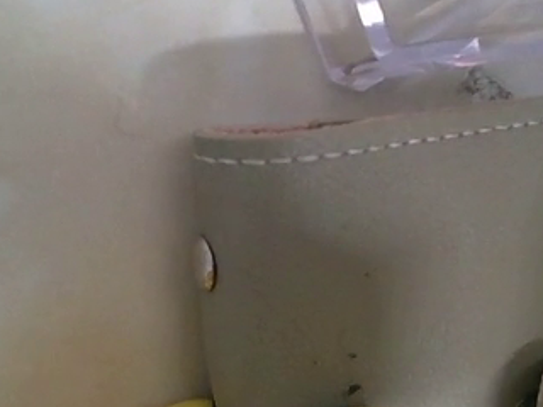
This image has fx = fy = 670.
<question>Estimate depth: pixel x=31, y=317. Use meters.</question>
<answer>0.080 m</answer>
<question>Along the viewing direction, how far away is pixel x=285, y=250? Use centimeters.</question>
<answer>7.8 cm</answer>
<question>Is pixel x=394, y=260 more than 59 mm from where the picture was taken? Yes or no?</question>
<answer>Yes</answer>
